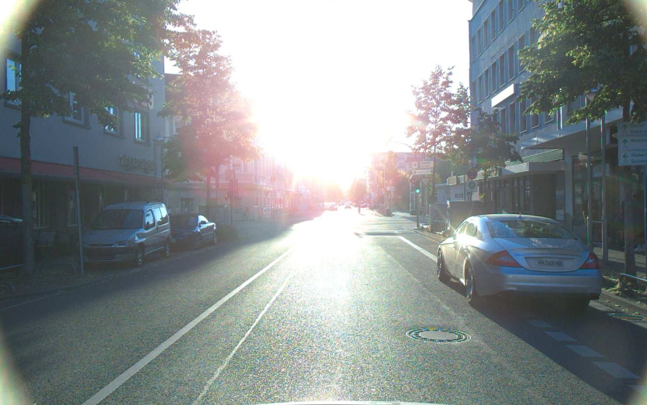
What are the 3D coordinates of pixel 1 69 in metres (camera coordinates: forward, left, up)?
(16.51, 9.93, 3.75)

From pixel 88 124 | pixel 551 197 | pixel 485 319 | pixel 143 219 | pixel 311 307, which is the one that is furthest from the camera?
pixel 551 197

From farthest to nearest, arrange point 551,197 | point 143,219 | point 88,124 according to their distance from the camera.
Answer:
point 551,197
point 88,124
point 143,219

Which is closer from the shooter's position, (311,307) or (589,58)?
(311,307)

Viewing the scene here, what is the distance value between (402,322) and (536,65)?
294 inches

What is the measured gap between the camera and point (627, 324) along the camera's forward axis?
738 centimetres

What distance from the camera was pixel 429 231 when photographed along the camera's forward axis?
30240mm

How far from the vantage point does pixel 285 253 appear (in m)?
17.5

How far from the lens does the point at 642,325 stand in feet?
24.1

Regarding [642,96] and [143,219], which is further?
[143,219]

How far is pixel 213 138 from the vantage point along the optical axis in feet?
88.9

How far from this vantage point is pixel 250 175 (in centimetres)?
5891

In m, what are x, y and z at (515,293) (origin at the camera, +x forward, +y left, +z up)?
(7.68, -2.63, -1.26)

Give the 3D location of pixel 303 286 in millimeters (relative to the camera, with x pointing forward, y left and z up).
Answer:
(10084, 466, -1544)

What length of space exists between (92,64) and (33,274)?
4.60m

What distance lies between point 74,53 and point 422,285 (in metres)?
8.77

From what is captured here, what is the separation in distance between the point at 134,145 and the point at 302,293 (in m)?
19.8

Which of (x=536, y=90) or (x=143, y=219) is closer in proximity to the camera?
(x=536, y=90)

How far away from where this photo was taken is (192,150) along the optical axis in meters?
26.4

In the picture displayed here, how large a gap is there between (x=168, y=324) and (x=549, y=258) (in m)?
5.29

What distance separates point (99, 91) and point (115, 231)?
16.5ft

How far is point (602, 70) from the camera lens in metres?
9.12

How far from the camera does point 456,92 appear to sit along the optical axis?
32.2 meters
